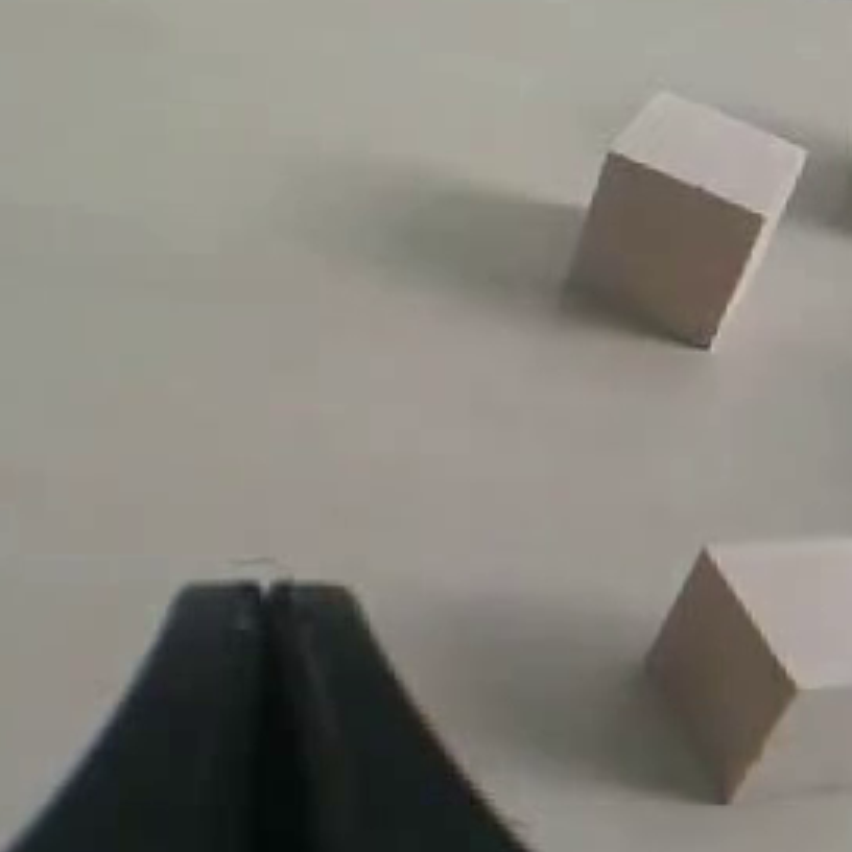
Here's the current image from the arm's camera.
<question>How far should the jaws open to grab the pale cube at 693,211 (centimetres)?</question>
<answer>5.0 centimetres</answer>
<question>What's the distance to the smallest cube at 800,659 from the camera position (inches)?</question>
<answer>12.2 inches</answer>
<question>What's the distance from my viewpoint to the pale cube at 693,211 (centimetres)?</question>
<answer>43.7 centimetres</answer>
